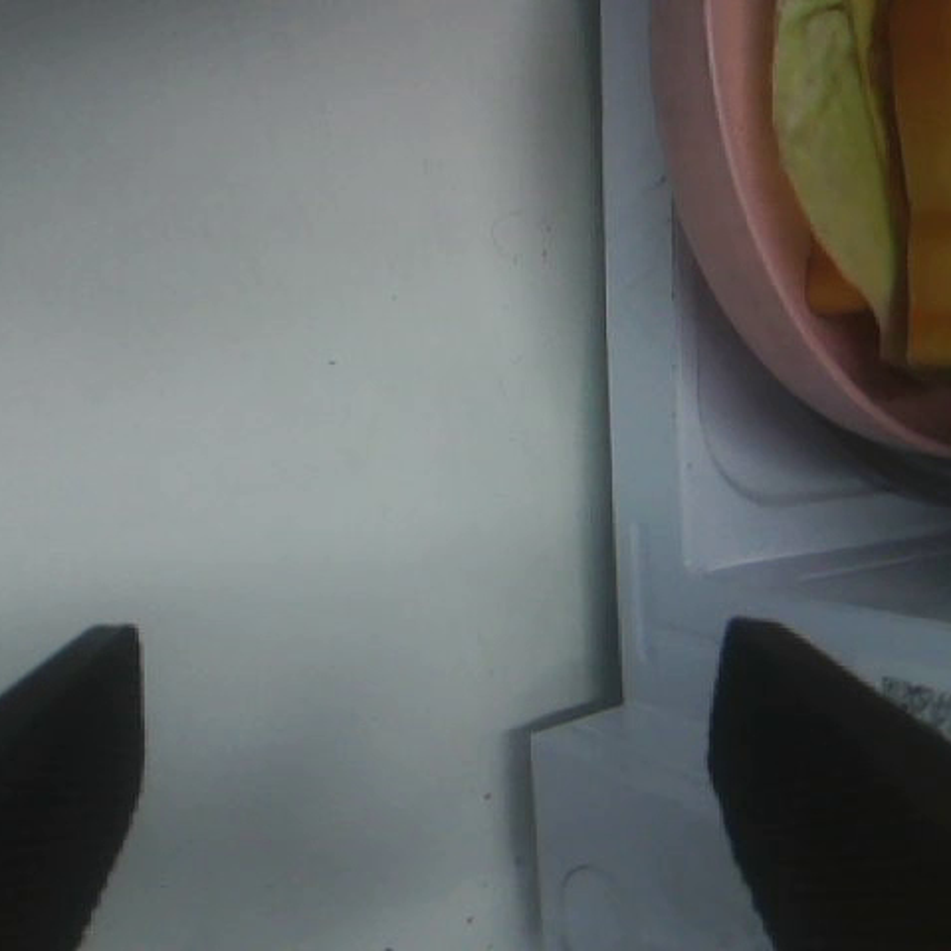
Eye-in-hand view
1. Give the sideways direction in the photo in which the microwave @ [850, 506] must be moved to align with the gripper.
left
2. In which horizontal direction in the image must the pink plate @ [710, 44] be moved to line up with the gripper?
left
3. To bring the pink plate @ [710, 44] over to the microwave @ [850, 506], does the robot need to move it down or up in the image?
down
